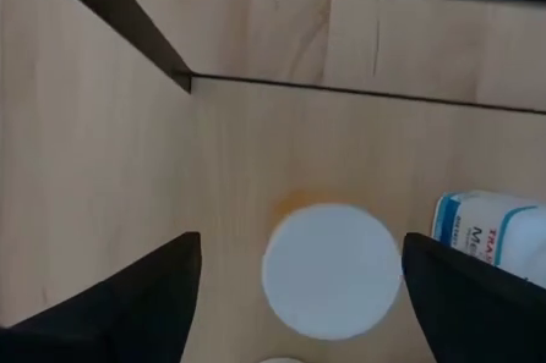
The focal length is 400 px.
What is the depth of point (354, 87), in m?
0.23
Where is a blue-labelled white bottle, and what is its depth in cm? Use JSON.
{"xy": [516, 238], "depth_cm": 13.4}
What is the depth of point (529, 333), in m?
0.06
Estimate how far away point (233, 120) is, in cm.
18.7
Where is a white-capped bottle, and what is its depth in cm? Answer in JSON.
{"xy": [331, 268], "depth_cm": 12.8}
